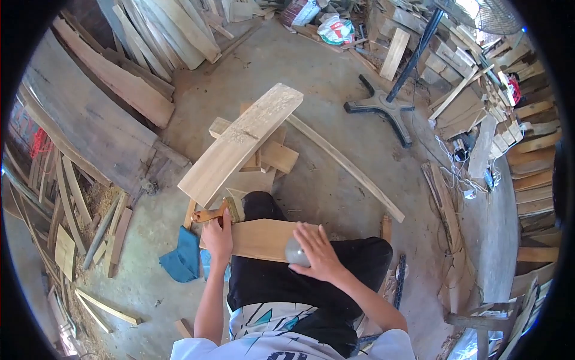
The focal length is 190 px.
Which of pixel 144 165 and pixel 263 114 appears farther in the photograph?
pixel 144 165

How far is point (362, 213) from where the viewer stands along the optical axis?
0.774 metres

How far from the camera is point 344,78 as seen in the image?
1092 mm

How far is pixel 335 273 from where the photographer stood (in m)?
0.418

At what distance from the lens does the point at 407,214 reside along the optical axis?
2.549 feet

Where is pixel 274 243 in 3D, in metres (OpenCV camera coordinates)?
(-0.028, 0.159, 0.477)

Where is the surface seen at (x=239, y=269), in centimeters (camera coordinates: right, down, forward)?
(-12.9, 23.8, 46.5)

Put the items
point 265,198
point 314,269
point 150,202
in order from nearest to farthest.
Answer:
point 314,269
point 265,198
point 150,202

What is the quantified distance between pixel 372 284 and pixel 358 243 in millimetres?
168

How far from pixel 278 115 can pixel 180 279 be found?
76.4 cm

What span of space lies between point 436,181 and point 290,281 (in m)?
0.995

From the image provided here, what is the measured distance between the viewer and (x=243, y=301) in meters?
0.426

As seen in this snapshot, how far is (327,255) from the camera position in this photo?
0.446 m

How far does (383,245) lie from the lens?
1.923ft

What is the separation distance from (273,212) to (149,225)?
618 mm

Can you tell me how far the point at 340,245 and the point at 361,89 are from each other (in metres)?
1.016

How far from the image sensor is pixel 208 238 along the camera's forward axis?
16.38 inches

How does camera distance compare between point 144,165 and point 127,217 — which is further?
point 144,165

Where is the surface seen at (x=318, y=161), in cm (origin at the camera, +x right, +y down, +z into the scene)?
(15.1, -10.3, 84.6)

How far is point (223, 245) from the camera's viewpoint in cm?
41.2

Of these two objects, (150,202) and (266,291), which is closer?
(266,291)

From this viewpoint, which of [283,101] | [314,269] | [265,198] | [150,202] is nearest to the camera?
[314,269]

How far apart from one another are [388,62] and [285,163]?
1.246 m
